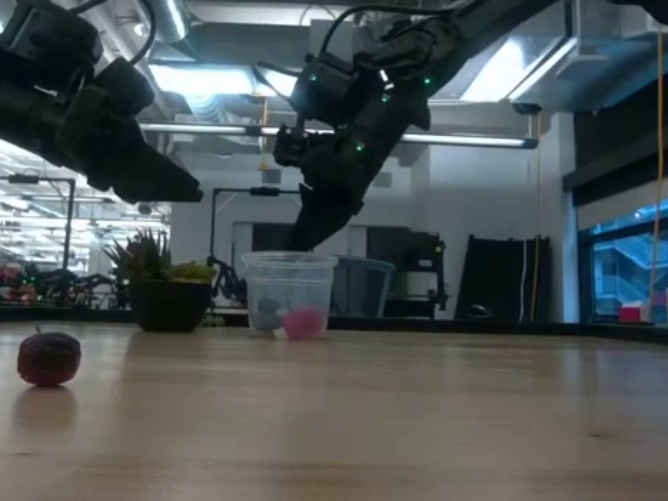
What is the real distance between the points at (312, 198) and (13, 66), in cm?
30.2
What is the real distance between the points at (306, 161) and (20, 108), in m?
0.253
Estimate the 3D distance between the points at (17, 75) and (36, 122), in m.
0.076
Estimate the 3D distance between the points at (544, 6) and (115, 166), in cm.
45.9
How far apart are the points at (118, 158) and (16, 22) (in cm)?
17.7
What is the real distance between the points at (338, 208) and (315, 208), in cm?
3.2
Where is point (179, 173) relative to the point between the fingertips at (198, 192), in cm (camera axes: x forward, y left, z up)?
-2.7, 1.1, 1.3
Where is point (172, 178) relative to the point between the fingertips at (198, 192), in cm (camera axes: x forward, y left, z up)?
-2.9, 1.6, 0.9
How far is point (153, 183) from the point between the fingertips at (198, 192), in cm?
4.7
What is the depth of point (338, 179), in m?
0.420
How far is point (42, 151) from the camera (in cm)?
41.2
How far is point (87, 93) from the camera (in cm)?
34.9
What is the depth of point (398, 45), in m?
0.474
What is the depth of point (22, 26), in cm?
42.4
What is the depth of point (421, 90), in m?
0.510
